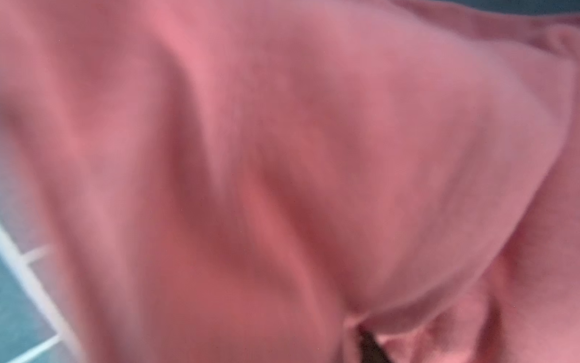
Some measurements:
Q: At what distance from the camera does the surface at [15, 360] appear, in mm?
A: 140 mm
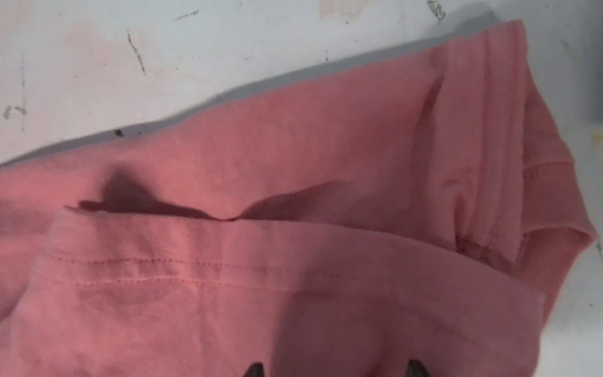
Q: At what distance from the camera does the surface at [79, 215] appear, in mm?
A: 122 mm
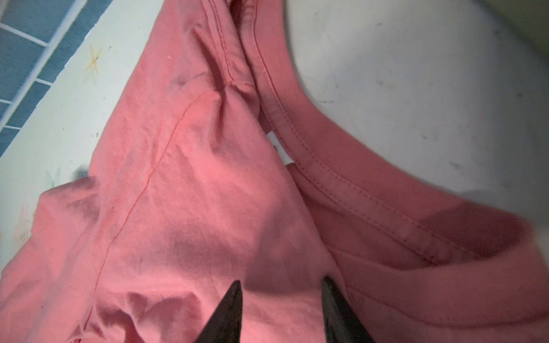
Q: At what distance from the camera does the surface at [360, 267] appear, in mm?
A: 87 mm
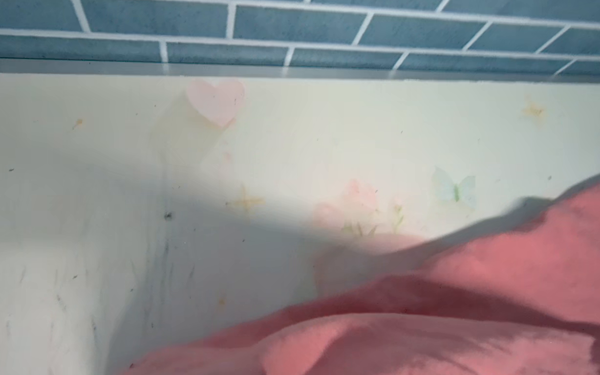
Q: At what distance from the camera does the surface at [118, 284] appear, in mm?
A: 214 mm
